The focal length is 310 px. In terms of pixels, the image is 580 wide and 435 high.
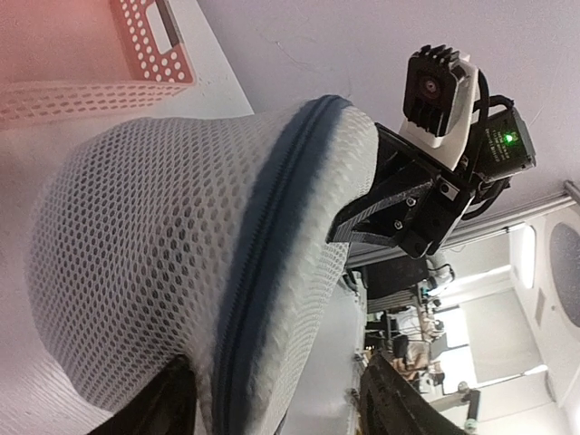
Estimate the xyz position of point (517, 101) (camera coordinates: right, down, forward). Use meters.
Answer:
(0.551, -0.260, 0.550)

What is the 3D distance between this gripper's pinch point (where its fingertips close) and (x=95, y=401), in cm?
9.0

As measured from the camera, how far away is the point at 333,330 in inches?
28.91

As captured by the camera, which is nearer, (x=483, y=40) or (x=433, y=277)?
(x=483, y=40)

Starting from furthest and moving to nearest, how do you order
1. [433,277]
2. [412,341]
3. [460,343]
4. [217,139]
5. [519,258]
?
[460,343]
[519,258]
[412,341]
[433,277]
[217,139]

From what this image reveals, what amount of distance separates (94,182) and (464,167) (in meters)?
0.254

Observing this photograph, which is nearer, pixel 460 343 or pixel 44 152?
pixel 44 152

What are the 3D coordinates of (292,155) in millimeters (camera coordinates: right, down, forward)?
(3, -16, 84)

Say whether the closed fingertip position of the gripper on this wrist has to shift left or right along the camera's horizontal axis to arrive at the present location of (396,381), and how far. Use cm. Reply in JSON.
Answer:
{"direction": "right", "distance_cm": 3.2}

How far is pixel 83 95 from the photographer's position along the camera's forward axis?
0.216m

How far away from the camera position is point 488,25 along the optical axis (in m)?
0.488

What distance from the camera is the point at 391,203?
0.605 feet

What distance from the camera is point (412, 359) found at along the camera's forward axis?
2.777m

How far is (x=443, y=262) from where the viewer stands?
2.003m

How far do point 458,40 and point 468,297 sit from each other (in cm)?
478.5

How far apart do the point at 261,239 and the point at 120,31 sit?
0.419 metres

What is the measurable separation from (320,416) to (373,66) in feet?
2.466

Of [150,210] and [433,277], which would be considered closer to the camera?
[150,210]

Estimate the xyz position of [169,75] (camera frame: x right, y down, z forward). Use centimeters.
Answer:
(-14.0, -16.8, 33.8)

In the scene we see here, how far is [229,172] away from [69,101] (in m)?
0.223

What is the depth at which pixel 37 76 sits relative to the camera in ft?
0.719

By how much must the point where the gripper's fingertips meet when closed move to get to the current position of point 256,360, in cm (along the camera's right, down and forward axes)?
(-0.6, -1.4, -1.9)

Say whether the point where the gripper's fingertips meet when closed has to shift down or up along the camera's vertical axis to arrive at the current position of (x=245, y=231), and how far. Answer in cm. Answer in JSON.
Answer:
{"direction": "up", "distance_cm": 4.8}

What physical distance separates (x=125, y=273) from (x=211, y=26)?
0.718 m

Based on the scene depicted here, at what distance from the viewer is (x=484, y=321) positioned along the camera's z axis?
3.950 meters

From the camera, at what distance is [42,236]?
10.8cm

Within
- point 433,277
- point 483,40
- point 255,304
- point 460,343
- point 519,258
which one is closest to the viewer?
point 255,304
